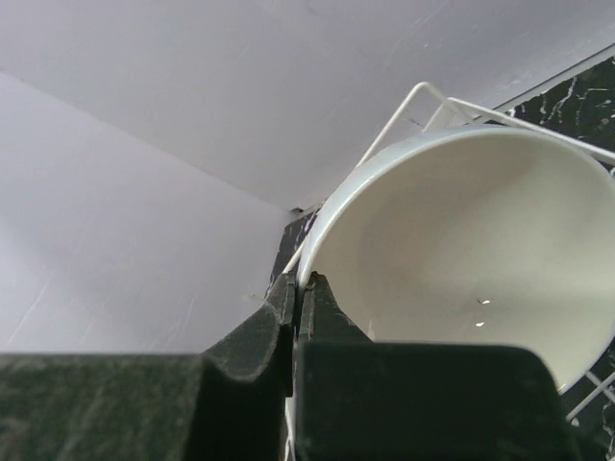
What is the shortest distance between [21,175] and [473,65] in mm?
633

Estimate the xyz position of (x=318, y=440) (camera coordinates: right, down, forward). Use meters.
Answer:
(0.001, 0.015, 0.029)

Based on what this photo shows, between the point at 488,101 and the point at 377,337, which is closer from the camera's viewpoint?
the point at 377,337

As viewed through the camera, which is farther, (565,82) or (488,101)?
(488,101)

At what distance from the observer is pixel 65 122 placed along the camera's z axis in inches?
26.50

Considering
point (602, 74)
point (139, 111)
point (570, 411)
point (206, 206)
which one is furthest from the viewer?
point (206, 206)

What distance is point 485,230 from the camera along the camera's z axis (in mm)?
165

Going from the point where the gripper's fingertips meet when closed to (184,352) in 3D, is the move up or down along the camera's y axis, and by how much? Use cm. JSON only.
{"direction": "down", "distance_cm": 18.1}

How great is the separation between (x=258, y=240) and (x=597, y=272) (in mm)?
677

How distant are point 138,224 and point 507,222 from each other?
2.105 feet

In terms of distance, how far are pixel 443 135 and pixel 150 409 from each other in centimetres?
12.0

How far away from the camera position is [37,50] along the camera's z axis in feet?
1.924

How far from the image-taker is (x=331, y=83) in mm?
499

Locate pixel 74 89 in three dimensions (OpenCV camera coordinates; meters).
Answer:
(-0.354, -0.214, 0.645)

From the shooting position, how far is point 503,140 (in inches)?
5.07

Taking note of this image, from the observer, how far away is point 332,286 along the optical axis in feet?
0.532

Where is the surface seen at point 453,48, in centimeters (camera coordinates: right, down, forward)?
(14.7, -18.3, 41.3)

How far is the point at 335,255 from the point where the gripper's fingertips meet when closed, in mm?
19

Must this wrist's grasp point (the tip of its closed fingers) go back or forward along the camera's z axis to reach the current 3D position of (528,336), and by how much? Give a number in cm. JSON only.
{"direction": "forward", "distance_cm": 1.9}

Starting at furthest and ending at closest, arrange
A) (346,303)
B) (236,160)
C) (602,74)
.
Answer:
(236,160) > (602,74) > (346,303)

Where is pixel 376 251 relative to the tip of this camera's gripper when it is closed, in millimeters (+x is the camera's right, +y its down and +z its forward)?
(30, -11, 21)

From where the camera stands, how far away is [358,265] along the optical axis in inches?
6.63

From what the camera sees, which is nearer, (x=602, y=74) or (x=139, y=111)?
(x=602, y=74)

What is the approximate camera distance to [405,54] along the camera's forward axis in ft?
1.427

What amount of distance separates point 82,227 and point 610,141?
676 millimetres

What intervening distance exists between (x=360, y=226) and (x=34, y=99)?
0.695 metres

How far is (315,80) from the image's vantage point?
50.2cm
